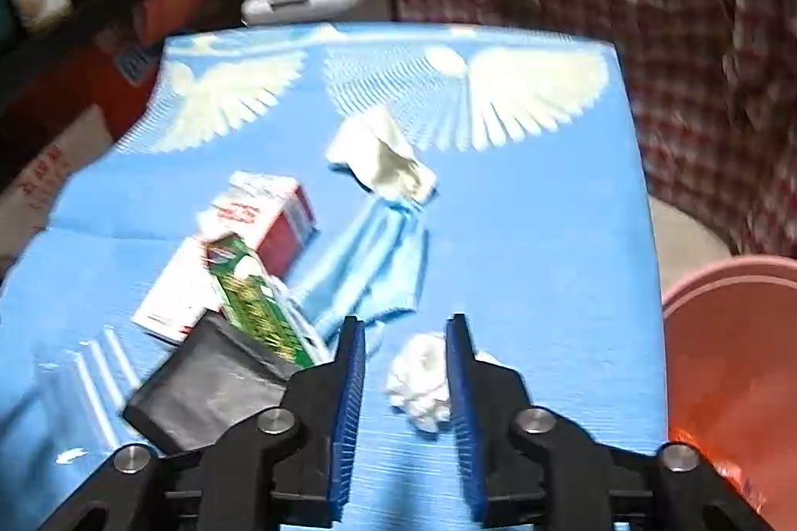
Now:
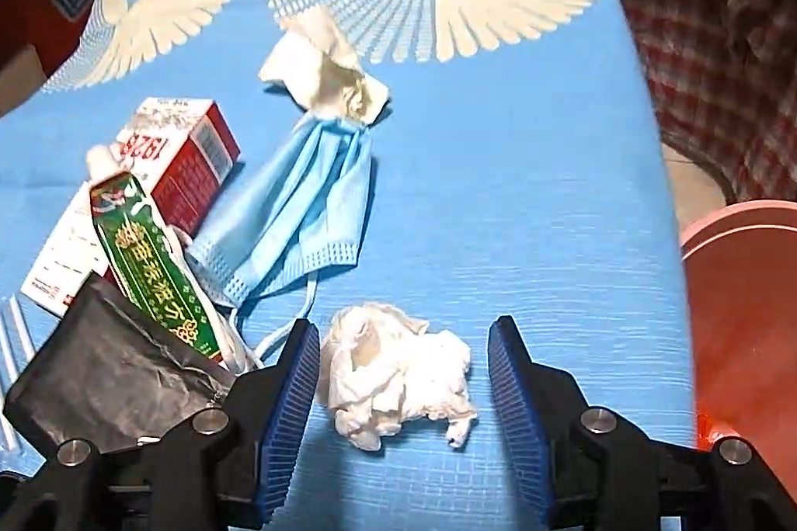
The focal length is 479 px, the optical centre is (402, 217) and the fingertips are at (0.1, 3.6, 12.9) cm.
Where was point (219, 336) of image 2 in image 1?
[313, 359]
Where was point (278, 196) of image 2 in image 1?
[353, 257]
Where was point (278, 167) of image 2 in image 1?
[352, 235]
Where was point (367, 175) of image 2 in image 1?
[421, 243]
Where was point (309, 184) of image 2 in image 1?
[378, 249]
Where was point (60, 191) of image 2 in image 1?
[151, 242]
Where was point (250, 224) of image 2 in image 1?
[333, 278]
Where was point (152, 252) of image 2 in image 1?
[258, 296]
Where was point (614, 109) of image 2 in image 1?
[616, 187]
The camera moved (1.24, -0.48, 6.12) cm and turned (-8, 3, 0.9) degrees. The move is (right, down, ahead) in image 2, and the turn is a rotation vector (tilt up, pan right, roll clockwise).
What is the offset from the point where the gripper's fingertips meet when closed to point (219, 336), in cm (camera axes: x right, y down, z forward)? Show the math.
In image 1: (313, 359)
Lens distortion: too large to triangulate
Depth by eye ≈ 15.5 cm
Right of the camera ≈ -6.4 cm
Down from the camera ≈ 4.2 cm
From the fingertips = (right, down, depth) − fingertips = (-6.4, 4.2, 15.5) − (0.1, 3.6, 12.9) = (-6.5, 0.6, 2.6) cm
Would closing now pinch that exact spot? no
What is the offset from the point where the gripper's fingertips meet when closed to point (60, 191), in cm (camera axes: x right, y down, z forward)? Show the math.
In image 1: (151, 242)
Lens distortion: too large to triangulate
Depth by eye ≈ 24.0 cm
Right of the camera ≈ -21.1 cm
Down from the camera ≈ -1.6 cm
From the fingertips = (right, down, depth) − fingertips = (-21.1, -1.6, 24.0) − (0.1, 3.6, 12.9) = (-21.2, -5.2, 11.1) cm
Would closing now pinch that exact spot? no
